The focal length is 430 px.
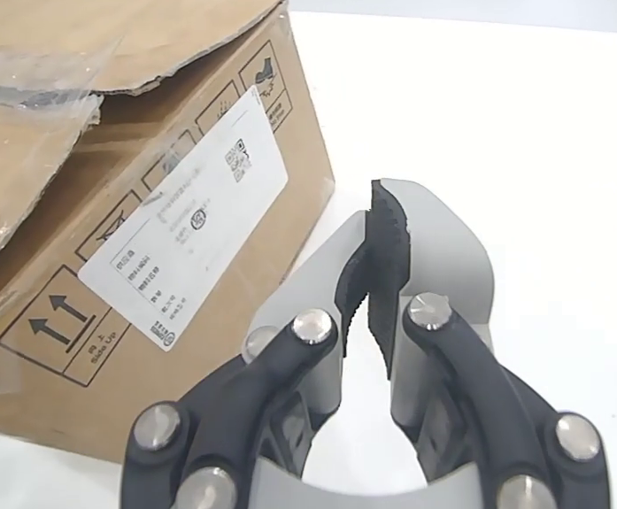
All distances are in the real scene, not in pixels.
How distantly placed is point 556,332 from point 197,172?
0.232m

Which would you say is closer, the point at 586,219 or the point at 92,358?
the point at 92,358

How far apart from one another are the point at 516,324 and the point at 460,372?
0.705ft

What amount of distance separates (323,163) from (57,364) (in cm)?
21.0

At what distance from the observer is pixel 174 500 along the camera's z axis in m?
0.071

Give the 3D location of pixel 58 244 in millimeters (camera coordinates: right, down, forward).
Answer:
(-91, -4, 168)

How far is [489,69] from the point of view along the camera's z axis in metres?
0.402

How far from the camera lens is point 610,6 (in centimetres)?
136.7

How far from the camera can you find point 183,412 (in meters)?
0.080

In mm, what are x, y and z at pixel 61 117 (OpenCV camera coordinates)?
(-100, -55, 180)

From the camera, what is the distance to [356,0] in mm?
1741

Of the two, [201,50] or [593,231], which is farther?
[593,231]

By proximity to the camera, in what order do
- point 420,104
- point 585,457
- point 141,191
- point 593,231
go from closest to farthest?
point 585,457 < point 141,191 < point 593,231 < point 420,104

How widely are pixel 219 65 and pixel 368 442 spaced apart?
221 mm

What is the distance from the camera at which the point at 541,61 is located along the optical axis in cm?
39.1

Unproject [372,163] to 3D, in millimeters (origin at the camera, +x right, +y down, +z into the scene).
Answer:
(52, -78, 368)

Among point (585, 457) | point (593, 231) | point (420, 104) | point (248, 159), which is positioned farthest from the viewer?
point (420, 104)

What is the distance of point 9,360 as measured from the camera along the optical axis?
0.539ft

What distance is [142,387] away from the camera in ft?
0.739

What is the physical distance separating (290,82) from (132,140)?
4.28 inches

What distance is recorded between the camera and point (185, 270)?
0.229 meters

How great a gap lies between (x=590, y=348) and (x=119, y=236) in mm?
264

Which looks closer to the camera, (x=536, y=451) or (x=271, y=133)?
(x=536, y=451)
